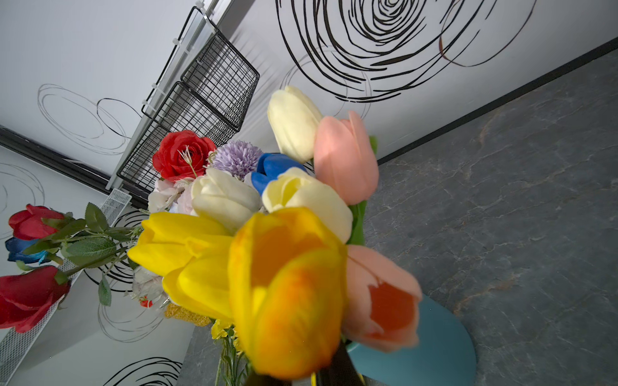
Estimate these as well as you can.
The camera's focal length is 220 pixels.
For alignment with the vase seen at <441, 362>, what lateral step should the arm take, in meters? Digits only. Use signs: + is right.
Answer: 0.12
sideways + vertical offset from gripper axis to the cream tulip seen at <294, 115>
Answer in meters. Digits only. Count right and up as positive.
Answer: -0.01, 0.07
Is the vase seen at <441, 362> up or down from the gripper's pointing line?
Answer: down
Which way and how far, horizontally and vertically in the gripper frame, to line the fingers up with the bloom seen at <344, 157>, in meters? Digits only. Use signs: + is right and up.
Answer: 0.02, 0.06
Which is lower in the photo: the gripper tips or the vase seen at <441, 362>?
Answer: the vase seen at <441, 362>
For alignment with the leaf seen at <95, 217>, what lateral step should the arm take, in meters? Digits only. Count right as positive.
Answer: -0.35
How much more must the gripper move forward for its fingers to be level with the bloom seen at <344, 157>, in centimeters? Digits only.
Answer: 3
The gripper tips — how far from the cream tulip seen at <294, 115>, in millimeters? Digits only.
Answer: 92
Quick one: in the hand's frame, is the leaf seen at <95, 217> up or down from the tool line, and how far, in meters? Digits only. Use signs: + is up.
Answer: -0.11
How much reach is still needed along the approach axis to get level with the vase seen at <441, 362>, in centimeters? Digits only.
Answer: 5
